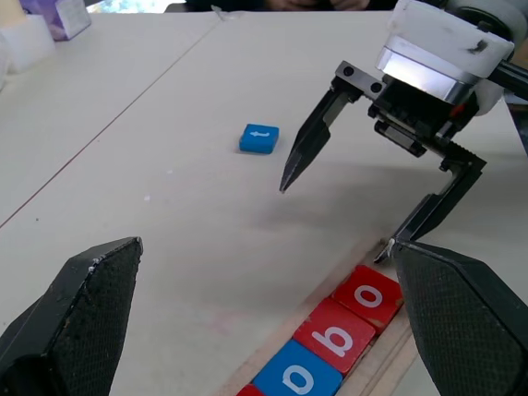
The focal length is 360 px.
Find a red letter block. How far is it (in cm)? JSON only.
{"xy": [373, 295], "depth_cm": 20.3}
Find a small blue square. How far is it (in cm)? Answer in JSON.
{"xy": [297, 380], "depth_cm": 17.1}
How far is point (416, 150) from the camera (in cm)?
21.3
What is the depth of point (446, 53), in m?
0.14
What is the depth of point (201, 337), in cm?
19.7
